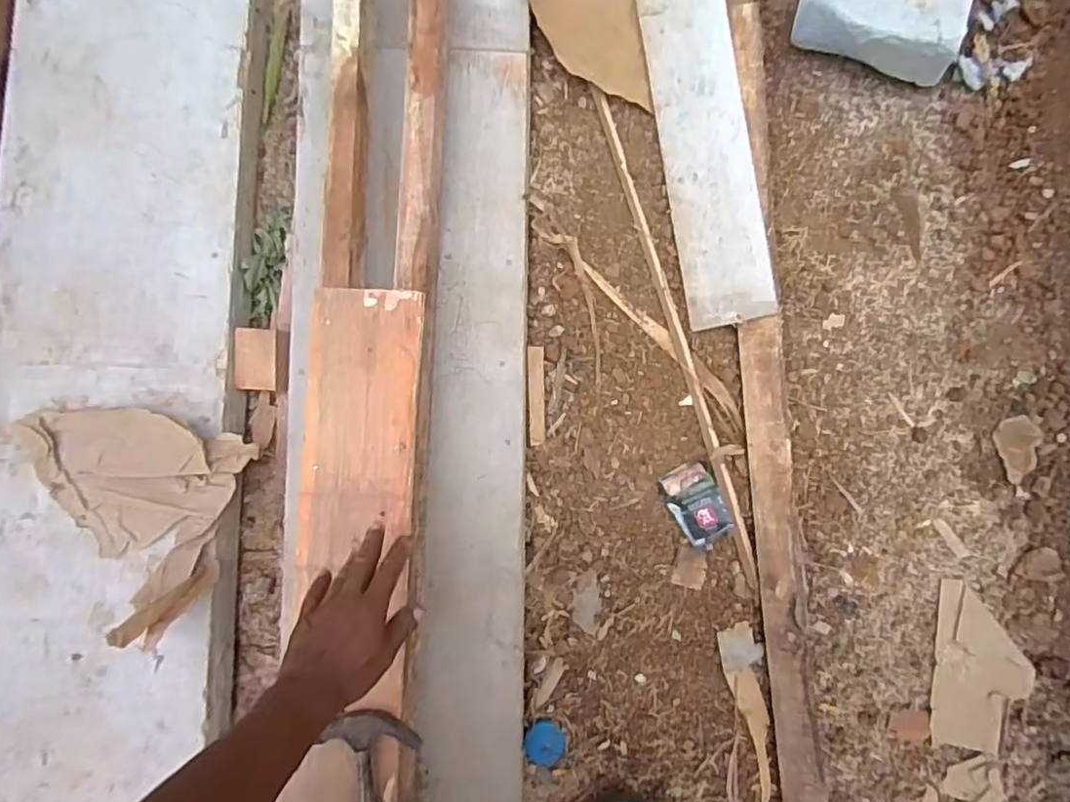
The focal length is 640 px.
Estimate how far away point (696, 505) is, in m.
0.88
